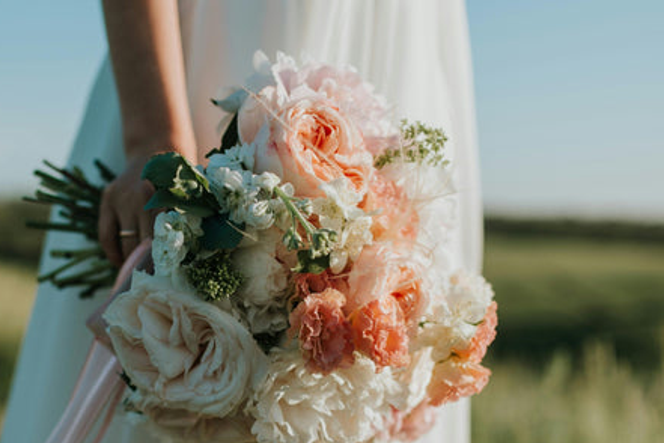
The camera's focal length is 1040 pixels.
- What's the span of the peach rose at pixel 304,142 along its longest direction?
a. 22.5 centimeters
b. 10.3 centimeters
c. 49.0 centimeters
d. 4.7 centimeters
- b
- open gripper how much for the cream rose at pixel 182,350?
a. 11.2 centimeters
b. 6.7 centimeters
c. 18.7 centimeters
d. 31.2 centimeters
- a
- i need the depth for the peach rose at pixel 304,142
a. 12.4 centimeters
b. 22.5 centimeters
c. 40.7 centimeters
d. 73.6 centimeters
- d
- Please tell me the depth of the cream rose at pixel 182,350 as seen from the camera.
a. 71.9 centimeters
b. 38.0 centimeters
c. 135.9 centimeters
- a
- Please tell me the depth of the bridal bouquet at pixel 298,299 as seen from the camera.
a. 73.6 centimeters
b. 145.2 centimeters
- a
